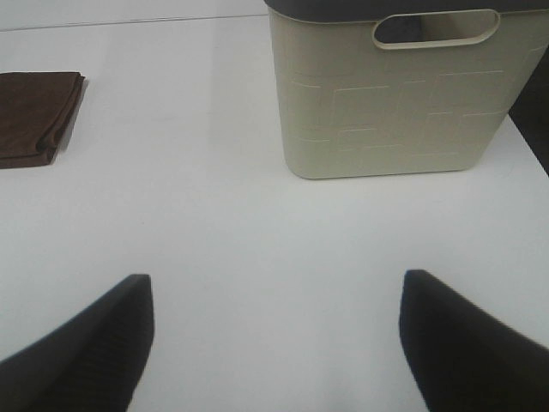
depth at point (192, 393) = 33.0 cm
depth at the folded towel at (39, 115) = 52.4 cm
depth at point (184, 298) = 38.0 cm
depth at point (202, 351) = 35.0 cm
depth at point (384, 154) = 42.9 cm
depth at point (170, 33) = 66.9 cm
